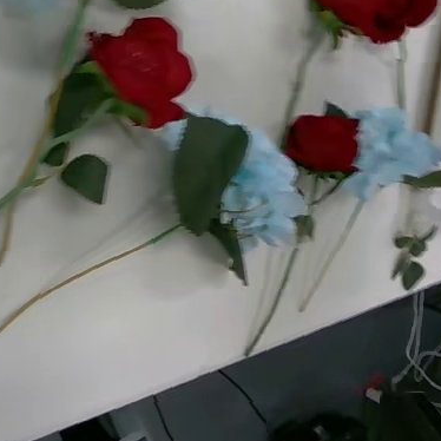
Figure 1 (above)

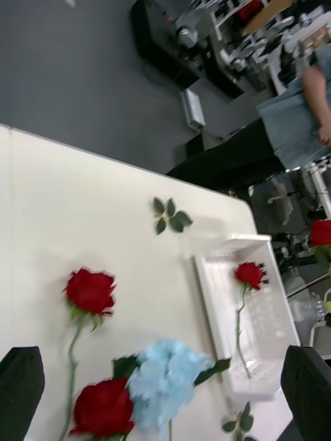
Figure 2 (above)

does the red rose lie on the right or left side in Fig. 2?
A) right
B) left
B
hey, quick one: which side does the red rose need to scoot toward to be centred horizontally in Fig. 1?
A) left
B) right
B
